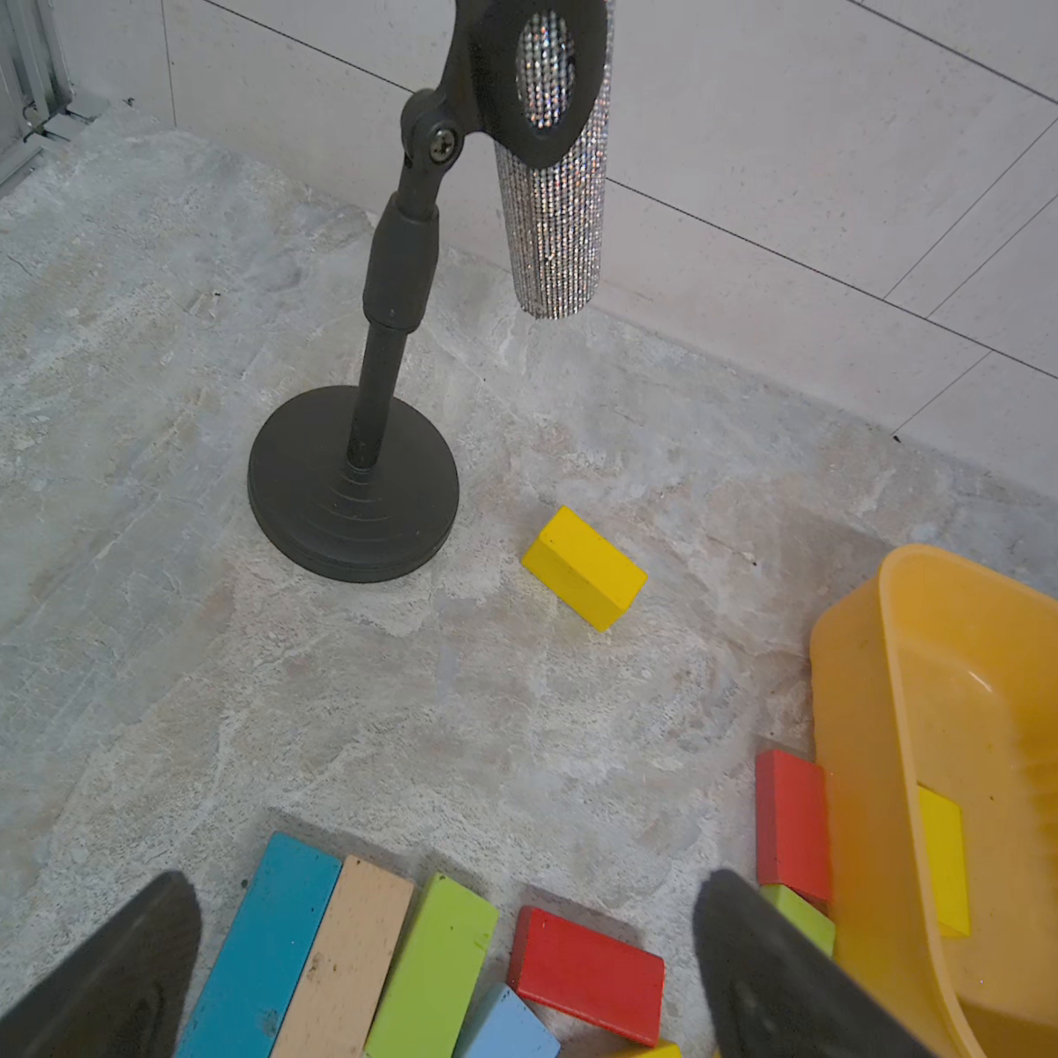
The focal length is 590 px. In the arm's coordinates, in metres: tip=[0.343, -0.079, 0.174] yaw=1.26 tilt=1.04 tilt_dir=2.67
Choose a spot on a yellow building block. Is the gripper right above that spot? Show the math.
Yellow building block: pixel (570, 560)
Going straight down, the gripper lands at: (341, 917)
Error right in the image: about 0.098 m
Error up in the image: about 0.145 m
Image right, in the arm's axes = (cos(yaw), sin(yaw)) = (cos(1.26), sin(1.26)) = (0.306, 0.952)
Image up, in the arm's axes = (-sin(yaw), cos(yaw)) = (-0.952, 0.306)
Move = error right * image right + error up * image up = 0.098 * (0.306, 0.952) + 0.145 * (-0.952, 0.306) = (-0.108, 0.138) m
Goal = tip + move = (0.343, -0.079) + (-0.108, 0.138) = (0.235, 0.059) m
Distance to move = sqrt((-0.108)^2 + 0.138^2) = 0.175 m
Lined up (within 0.02 m)? 0.175 >= 0.02, so no
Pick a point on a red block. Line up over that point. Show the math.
Red block: pixel (576, 972)
Going straight down, the gripper lands at: (341, 917)
Error right in the image: about 0.091 m
Error up in the image: about -0.017 m
Image right, in the arm's axes = (cos(yaw), sin(yaw)) = (cos(1.26), sin(1.26)) = (0.306, 0.952)
Image up, in the arm's axes = (-sin(yaw), cos(yaw)) = (-0.952, 0.306)
Move = error right * image right + error up * image up = 0.091 * (0.306, 0.952) + (-0.017) * (-0.952, 0.306) = (0.044, 0.081) m
Goal = tip + move = (0.343, -0.079) + (0.044, 0.081) = (0.387, 0.002) m
Distance to move = sqrt(0.044^2 + 0.081^2) = 0.092 m
Lined up before the move (within 0.02 m)? 0.092 >= 0.02, so no
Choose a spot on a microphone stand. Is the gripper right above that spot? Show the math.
Microphone stand: pixel (353, 504)
Going straight down, the gripper lands at: (341, 917)
Error right in the image: about -0.011 m, ignoring height (the point only appears right of the landing spot because of the viewpoint)
Error up in the image: about 0.163 m
Image right, in the arm's axes = (cos(yaw), sin(yaw)) = (cos(1.26), sin(1.26)) = (0.306, 0.952)
Image up, in the arm's axes = (-sin(yaw), cos(yaw)) = (-0.952, 0.306)
Move = error right * image right + error up * image up = -0.011 * (0.306, 0.952) + 0.163 * (-0.952, 0.306) = (-0.159, 0.039) m
Goal = tip + move = (0.343, -0.079) + (-0.159, 0.039) = (0.184, -0.040) m
Distance to move = sqrt((-0.159)^2 + 0.039^2) = 0.164 m
Lined up (within 0.02 m)? 0.164 >= 0.02, so no
